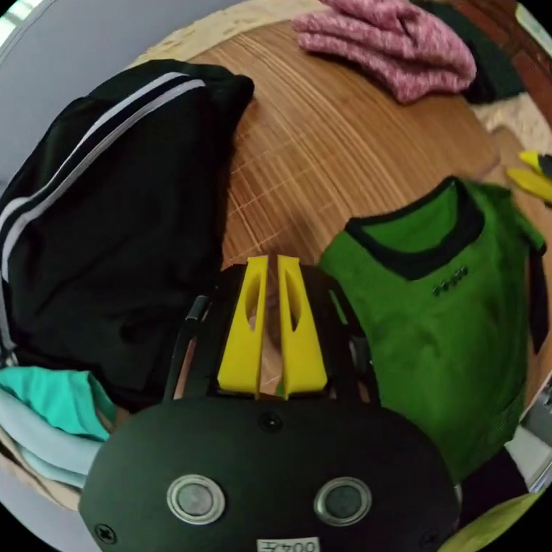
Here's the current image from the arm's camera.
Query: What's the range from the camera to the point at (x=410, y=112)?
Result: Approximately 23.9cm.
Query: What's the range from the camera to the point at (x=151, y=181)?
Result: Approximately 16.0cm.
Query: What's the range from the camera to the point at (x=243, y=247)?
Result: Approximately 27.2cm.
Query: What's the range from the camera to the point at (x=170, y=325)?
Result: Approximately 20.4cm.
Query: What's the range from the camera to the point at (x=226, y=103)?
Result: Approximately 21.0cm.
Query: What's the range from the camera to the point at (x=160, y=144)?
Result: Approximately 15.2cm.
